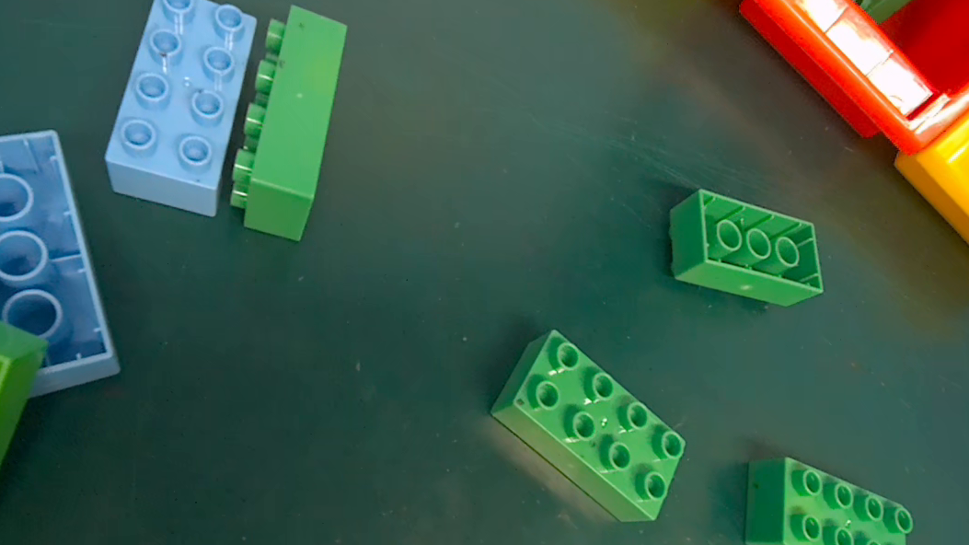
Determine whether the green brick at (x=599, y=435) is narrower than 17 mm. (Y/N) Answer: N
How far into the scene is the green brick at (x=599, y=435), counting from the camera? In mm, please. Tell me briefly. Answer: I'd say 214 mm.
Can u tell how long the green brick at (x=599, y=435) is
In mm, please. Tell me briefly. Answer: Somewhere around 66 mm.
Which one is more distant from the lens: the blue brick at (x=4, y=209) or the green lego at (x=820, y=519)? Tell me briefly. Answer: The green lego is further away.
